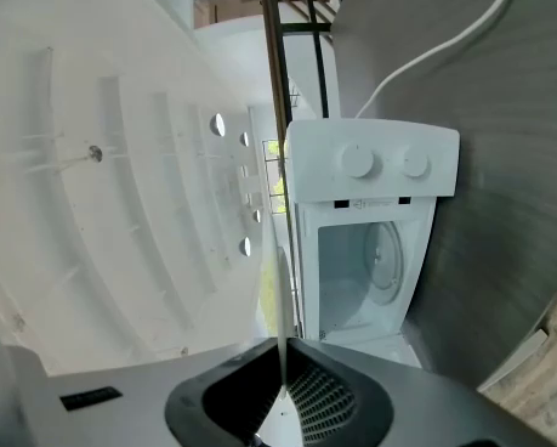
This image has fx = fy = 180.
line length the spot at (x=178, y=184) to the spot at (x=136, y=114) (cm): 181.2
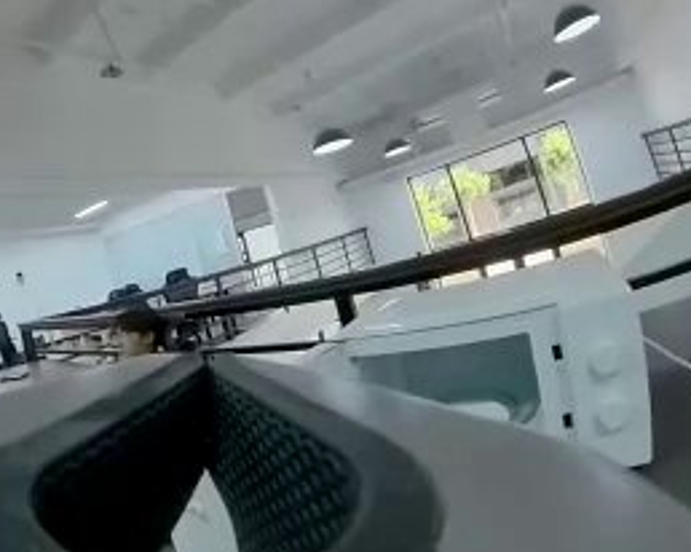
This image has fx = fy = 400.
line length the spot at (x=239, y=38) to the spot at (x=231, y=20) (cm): 45.8
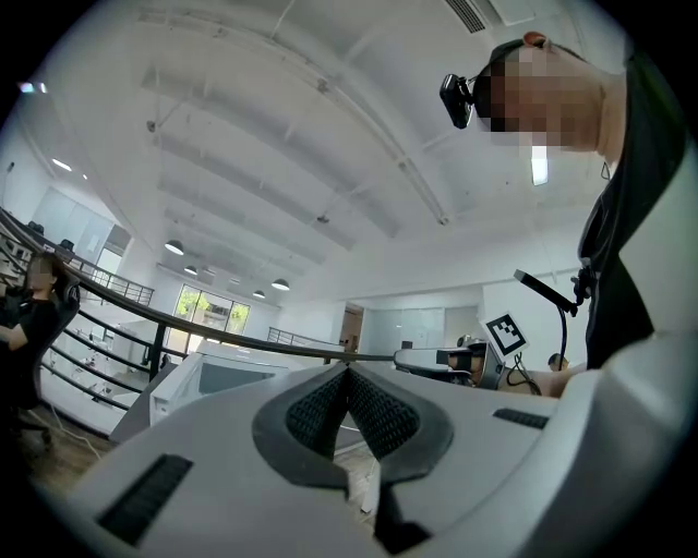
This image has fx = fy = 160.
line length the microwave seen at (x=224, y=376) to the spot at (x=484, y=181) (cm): 362.3
